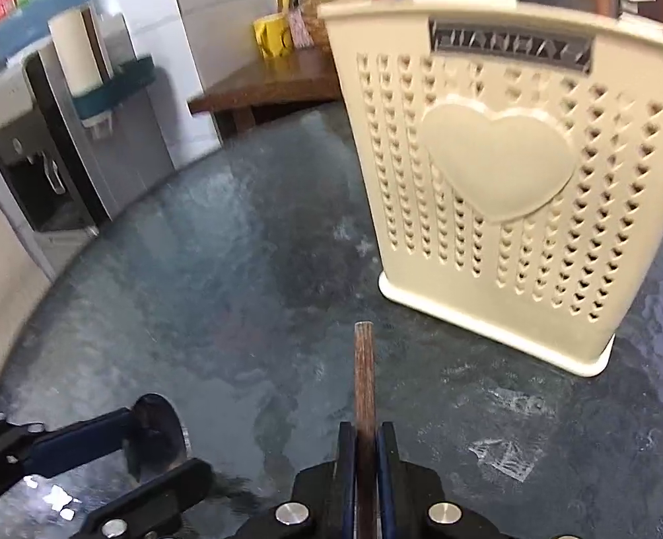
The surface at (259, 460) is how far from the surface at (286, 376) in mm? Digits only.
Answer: 48
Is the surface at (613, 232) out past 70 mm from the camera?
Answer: yes
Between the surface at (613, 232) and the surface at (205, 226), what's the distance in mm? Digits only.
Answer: 301
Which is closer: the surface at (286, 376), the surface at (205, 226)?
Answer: surface at (286, 376)
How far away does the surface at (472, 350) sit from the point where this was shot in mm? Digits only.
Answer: 193
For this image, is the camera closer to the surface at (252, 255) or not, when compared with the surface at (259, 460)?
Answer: no
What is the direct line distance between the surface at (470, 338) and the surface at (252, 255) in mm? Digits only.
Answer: 163
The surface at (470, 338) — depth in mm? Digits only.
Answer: 199
